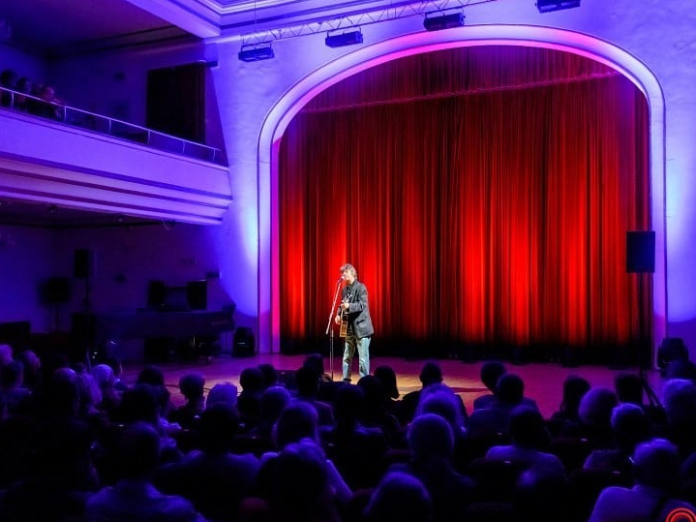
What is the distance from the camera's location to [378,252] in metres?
12.9

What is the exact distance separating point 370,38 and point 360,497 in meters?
10.6

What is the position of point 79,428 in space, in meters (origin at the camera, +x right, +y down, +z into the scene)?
(-1.19, 0.74, 3.14)

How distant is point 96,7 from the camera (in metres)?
13.1

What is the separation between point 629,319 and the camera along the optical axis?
35.6 feet

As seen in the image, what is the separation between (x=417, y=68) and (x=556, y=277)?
4.37 metres

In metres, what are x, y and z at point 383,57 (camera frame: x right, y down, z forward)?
(0.63, -3.57, 12.46)

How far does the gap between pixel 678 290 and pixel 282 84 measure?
7674 mm

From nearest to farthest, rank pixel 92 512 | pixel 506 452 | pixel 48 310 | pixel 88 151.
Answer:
pixel 92 512, pixel 506 452, pixel 88 151, pixel 48 310

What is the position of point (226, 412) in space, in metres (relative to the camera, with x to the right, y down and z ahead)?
(-0.53, 0.66, 3.09)

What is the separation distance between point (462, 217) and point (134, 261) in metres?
7.09

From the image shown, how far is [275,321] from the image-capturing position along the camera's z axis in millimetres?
13546

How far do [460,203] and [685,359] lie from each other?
21.5 feet

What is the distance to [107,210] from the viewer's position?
38.6ft

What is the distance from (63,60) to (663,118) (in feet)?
40.0

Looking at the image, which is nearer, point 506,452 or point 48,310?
point 506,452

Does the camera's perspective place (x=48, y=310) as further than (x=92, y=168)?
Yes

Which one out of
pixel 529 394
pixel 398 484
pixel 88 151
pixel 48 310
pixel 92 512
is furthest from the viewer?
pixel 48 310

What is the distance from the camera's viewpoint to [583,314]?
11.2 m

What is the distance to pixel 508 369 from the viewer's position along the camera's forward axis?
36.2 feet

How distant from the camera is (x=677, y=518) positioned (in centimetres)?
238

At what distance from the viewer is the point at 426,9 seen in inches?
462

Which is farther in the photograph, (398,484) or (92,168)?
(92,168)
